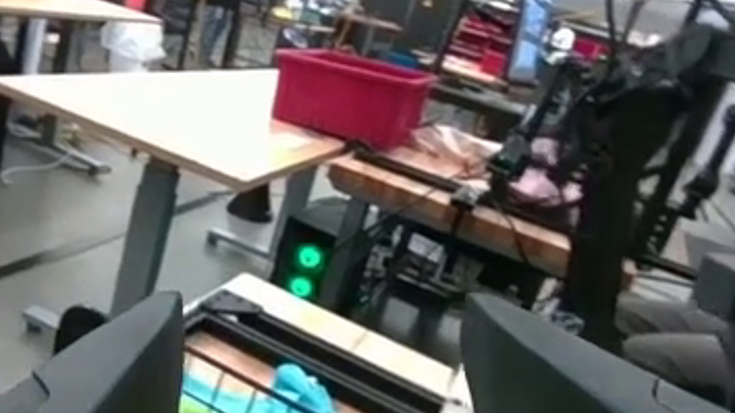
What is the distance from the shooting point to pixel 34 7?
9.320 feet

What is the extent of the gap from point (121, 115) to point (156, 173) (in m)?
0.218

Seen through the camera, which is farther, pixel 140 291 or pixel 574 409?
pixel 140 291

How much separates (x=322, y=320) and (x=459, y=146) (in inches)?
58.06

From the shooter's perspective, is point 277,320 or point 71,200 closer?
point 277,320

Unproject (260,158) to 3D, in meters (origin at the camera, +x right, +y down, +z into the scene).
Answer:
(-0.266, -0.117, 1.632)

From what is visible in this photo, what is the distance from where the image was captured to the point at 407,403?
2.494ft

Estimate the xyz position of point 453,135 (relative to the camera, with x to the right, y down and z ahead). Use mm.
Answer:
(286, -244, 2395)

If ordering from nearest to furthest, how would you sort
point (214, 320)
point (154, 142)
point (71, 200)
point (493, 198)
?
point (214, 320) < point (154, 142) < point (493, 198) < point (71, 200)

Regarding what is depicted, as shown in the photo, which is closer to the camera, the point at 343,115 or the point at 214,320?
the point at 214,320

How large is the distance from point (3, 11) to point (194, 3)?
2.600 metres

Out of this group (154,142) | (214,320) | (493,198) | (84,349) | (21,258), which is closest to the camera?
(84,349)

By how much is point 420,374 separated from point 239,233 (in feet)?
8.936

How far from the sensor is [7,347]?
6.518 ft

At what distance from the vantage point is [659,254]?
189.5 centimetres

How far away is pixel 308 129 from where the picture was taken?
6.927ft

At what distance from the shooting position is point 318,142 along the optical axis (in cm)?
198.7

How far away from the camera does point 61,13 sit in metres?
2.996

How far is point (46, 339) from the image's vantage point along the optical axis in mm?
2092

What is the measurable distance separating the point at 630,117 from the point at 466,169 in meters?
1.439

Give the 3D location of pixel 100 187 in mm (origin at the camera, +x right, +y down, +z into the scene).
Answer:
(-1440, -101, 3465)

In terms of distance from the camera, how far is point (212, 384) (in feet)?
2.223

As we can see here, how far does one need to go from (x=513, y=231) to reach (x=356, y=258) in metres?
0.705
